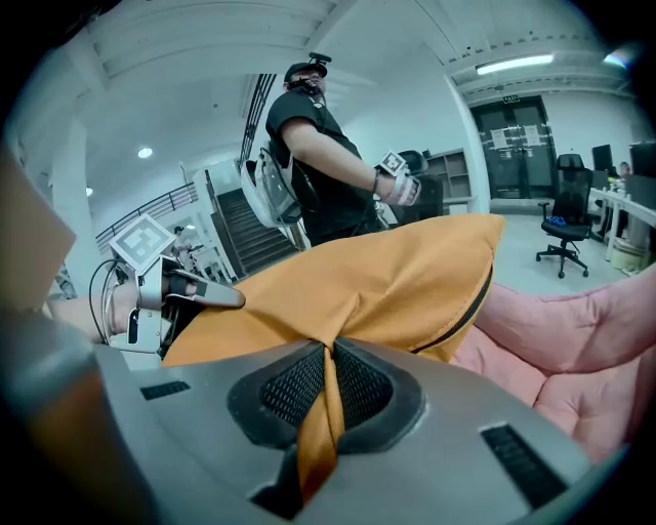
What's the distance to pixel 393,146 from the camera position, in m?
1.98

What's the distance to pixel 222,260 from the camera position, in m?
2.91

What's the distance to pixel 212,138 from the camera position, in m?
2.77

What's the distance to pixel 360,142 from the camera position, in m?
2.38

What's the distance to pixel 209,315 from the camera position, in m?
0.17

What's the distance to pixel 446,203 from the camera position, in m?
1.48

